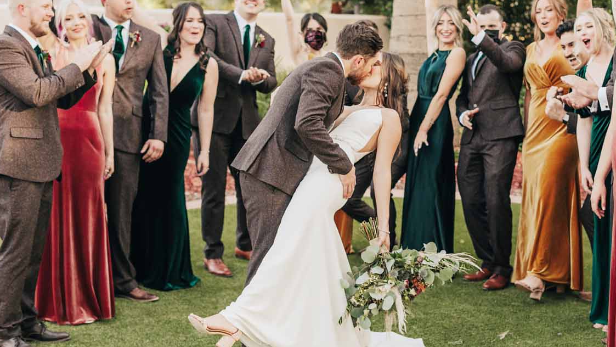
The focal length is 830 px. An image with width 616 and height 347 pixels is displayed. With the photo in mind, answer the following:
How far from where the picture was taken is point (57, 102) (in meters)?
5.56

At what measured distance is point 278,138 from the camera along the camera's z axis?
14.7 ft

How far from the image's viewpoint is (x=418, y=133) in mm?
7083

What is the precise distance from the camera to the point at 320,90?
4.29m

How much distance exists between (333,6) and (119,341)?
1269cm

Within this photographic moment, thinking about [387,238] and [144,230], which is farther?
[144,230]

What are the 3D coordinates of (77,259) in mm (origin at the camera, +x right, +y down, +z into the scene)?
(-1570, 583, 5787)

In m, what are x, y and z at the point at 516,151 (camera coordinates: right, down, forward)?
(1.74, -0.18, 6.85)

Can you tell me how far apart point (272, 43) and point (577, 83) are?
3.15 metres

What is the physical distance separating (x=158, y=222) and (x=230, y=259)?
123 centimetres

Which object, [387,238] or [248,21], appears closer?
[387,238]

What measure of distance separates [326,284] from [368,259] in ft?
0.86

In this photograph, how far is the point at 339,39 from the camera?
176 inches

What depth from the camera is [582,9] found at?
622 cm

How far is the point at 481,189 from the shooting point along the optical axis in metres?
6.94

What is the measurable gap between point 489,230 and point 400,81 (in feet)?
5.45

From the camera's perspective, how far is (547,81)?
21.0ft

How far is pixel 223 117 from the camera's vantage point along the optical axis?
23.6 ft

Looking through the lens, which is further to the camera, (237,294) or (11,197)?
(237,294)

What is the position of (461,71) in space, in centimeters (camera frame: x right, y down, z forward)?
(128, -85, 687)

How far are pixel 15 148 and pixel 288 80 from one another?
168cm
